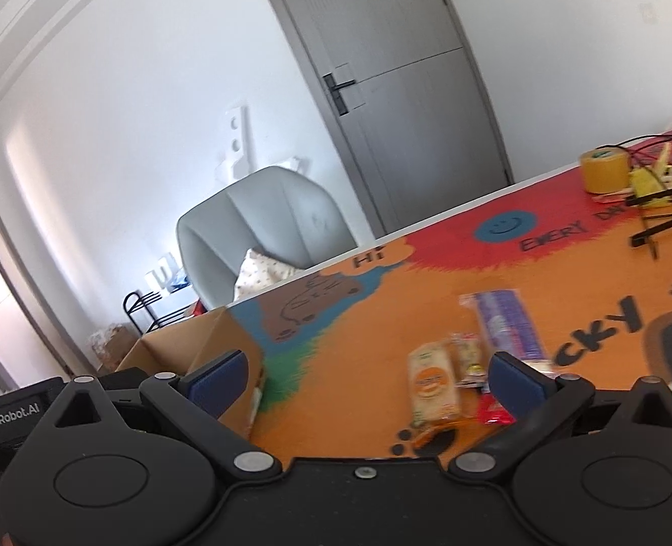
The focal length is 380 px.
The camera depth at the yellow tape roll seen at (605, 172) is 42.6 cm.
From the lens, the purple packet seen at (506, 321) is about 29.7 cm away.
As the crow flies, the yellow tape roll seen at (605, 172) to the spot at (511, 383) is 49.4 cm.
The camera depth at the spot at (192, 14) is 160.7 cm.
The spot at (398, 398) lies at roughly 32.4 cm from the camera.
The camera is separated from the spot at (159, 345) by 44.2 cm.
The distance from the spot at (398, 398) to the spot at (667, 180) is 45.2 cm.
The segment joining the purple packet seen at (506, 321) and the spot at (159, 345) has a length of 40.2 cm.
